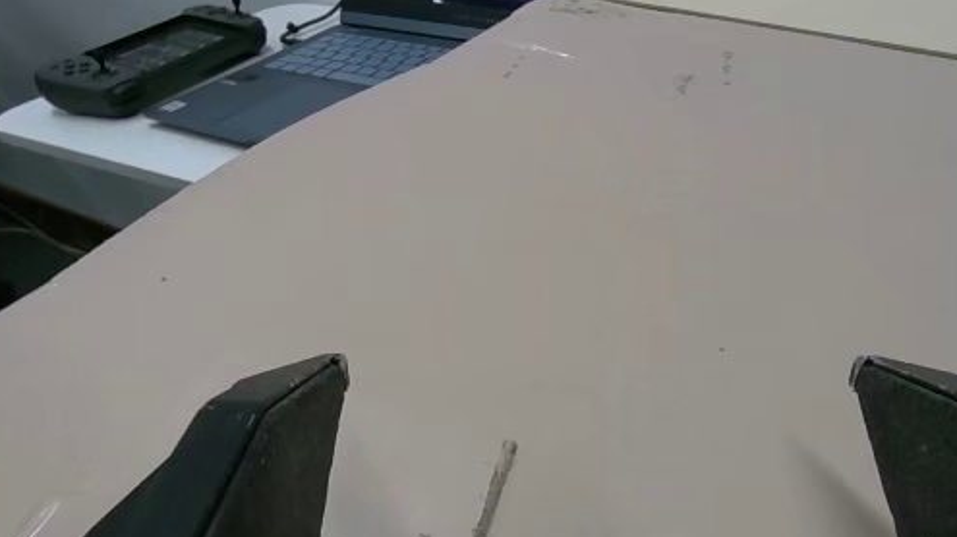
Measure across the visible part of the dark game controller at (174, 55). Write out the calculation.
True size ≈ 20.5 cm
Opposite edges: (52, 105), (260, 21)
Apparent size = √((260 - 52)² + (105 - 21)²) = 224 px
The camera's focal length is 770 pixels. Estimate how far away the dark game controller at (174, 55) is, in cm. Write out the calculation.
Distance = focal length · true size / apparent size = 770 · 20.5 / 224 = 70.5 cm
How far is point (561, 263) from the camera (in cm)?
17.1
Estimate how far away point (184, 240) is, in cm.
18.2
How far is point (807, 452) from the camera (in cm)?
12.7
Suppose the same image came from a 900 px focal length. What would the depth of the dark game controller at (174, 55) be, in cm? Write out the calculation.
Distance = focal length · true size / apparent size = 900 · 20.5 / 224 = 82.4 cm
